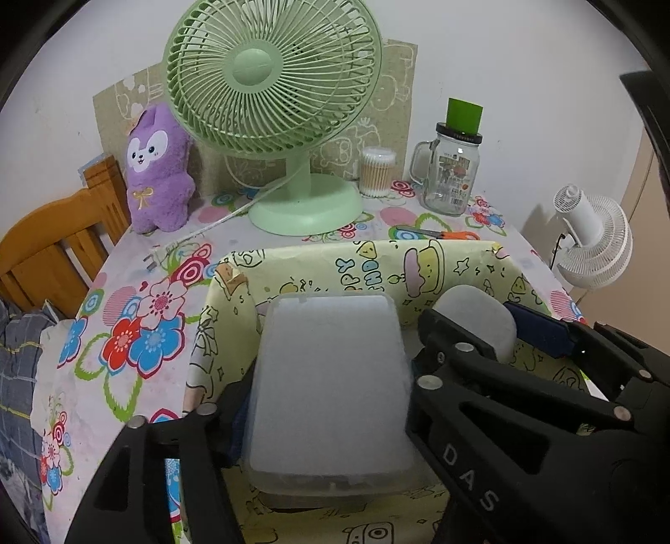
Pixel (385, 422) to pixel (457, 180), how far? I need it in centimeters. No need to be exact.
Answer: 36 cm
Compute the norm of the vector from pixel (472, 263) to pixel (450, 279). I need it in centimeters. No need to be exact.
Answer: 2 cm
distance camera pixel (385, 422)
I need it in centimeters. No need to be exact.
Answer: 8 cm
Depth estimate for pixel (395, 181), please. I need it in centimeters. No need to be exact.
Answer: 45 cm
How far away does pixel (302, 444) sit from the point where this was shot? I need it in centimeters. No need to be exact.
Answer: 7 cm
